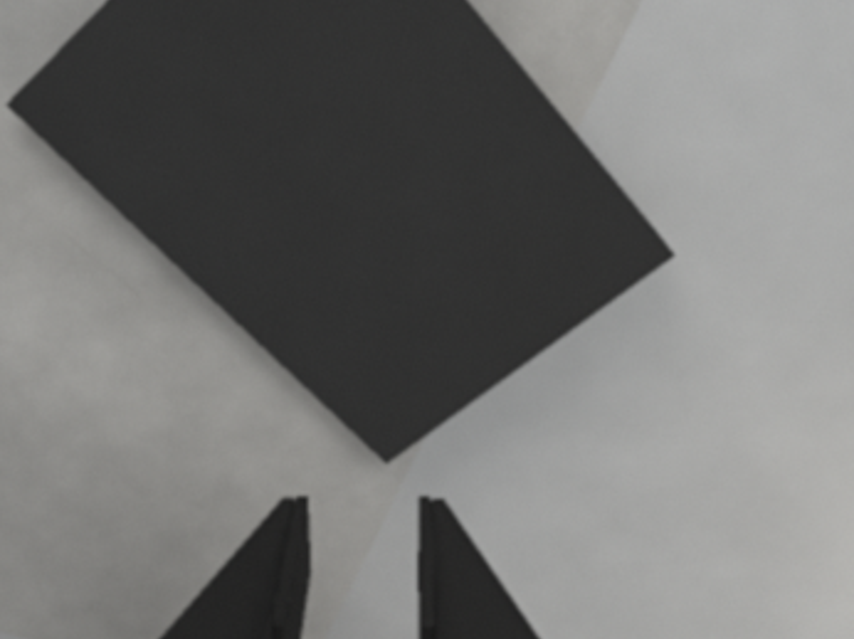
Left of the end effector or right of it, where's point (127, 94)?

left

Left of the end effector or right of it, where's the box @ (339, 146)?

left

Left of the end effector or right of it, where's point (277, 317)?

left

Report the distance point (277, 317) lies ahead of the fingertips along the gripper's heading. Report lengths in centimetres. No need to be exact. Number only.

12

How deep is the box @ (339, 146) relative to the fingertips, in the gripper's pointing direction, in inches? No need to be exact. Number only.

5

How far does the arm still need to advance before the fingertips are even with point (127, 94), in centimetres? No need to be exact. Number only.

12

